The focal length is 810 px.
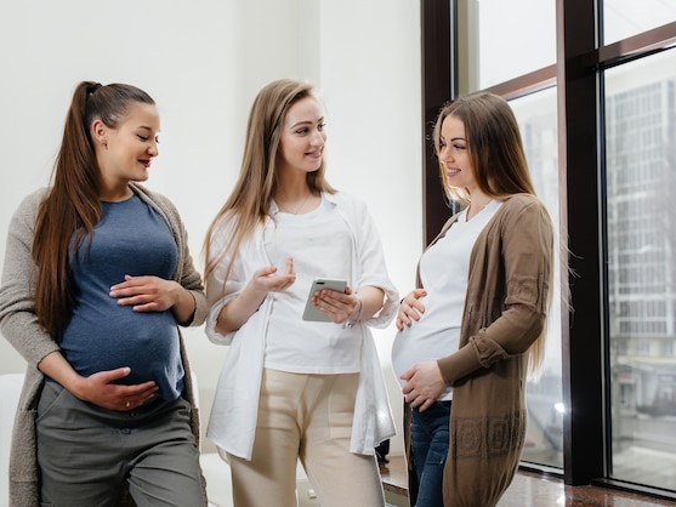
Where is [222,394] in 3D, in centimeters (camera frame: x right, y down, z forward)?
(-27, 33, 190)

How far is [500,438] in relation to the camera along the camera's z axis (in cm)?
178

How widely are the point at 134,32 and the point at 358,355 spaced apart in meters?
2.41

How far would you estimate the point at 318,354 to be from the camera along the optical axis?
73.7 inches

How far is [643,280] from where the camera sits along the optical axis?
309 cm

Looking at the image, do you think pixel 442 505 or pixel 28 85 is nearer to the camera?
pixel 442 505

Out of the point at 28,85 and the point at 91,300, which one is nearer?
the point at 91,300

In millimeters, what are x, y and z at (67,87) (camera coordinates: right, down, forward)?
(-1182, -724, 3529)

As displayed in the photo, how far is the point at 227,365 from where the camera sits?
1916 mm

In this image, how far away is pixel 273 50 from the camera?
4.16 meters

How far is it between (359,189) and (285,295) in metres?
2.18

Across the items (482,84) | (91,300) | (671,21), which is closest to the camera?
(91,300)

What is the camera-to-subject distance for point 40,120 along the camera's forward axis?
11.3ft

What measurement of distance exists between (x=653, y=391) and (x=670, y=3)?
146cm

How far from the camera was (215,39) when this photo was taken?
3.97 meters

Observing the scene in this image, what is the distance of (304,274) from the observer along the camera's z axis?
1.94 metres

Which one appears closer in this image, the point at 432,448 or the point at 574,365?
the point at 432,448

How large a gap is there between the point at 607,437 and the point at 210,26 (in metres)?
2.61

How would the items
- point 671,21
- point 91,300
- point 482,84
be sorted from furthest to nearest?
point 482,84 → point 671,21 → point 91,300

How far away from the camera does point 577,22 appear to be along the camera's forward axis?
3.27m

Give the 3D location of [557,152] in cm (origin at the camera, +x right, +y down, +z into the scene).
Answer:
(92, -43, 340)

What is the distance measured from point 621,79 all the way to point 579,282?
2.71 feet

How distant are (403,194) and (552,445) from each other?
144cm
